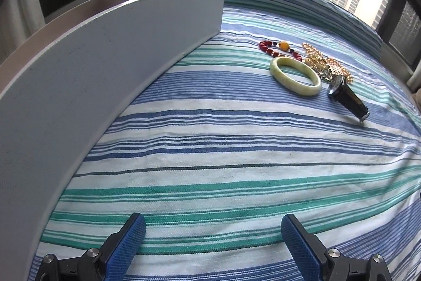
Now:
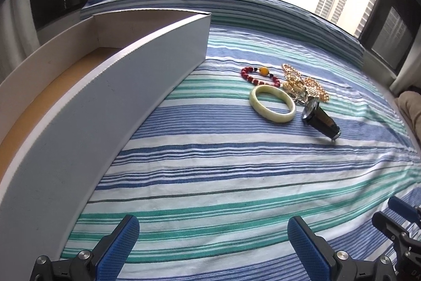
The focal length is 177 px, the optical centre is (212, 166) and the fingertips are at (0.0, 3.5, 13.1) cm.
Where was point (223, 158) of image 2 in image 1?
[241, 126]
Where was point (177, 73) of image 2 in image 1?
[188, 39]
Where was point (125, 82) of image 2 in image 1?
[126, 35]
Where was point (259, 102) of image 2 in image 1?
[282, 72]
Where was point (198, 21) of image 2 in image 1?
out of view
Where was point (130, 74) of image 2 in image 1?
[132, 27]
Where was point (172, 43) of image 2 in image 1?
[183, 5]
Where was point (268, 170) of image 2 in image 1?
[295, 144]
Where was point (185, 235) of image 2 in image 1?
[189, 220]
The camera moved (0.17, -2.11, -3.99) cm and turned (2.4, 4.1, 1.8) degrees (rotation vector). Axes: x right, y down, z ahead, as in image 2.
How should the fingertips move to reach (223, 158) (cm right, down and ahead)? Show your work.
Same point in image 1: (241, 126)
Lens distortion: small
Without the rotation = (241, 126) rotated by (-2.4, -4.1, -1.8) degrees = (227, 133)
Parallax in y = 133 − 158 = -25 px
Pixels from centre = 133 − 166 = -33 px
Depth = (focal length × move down − pixels from centre × move ahead) ÷ parallax = (177 × (-2.11) − (-33) × (-3.99)) ÷ (-25) = (-373.47 − 131.67) ÷ (-25) = -505.14 ÷ (-25) = 20.2 cm
Right of the camera = (x − centre x) × depth ÷ focal length = (223 − 212) × 20.2 ÷ 177 = 1.3 cm
Down from the camera = (y − centre y) × depth ÷ focal length = (158 − 166) × 20.2 ÷ 177 = -0.9 cm
Offset = (right, down, depth) − fingertips = (1.3, -0.9, 20.2) − (0.0, 3.5, 13.1) = (1.3, -4.4, 7.1) cm
Between the fingers? no
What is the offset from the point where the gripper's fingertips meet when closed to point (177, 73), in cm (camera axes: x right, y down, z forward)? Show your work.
Same point in image 1: (188, 39)
Lens distortion: too large to triangulate
Estimated depth ≈ 23.3 cm
Right of the camera ≈ -5.2 cm
Down from the camera ≈ -13.8 cm
Offset = (right, down, depth) − fingertips = (-5.2, -13.8, 23.3) − (0.0, 3.5, 13.1) = (-5.2, -17.3, 10.2) cm
Between the fingers? no
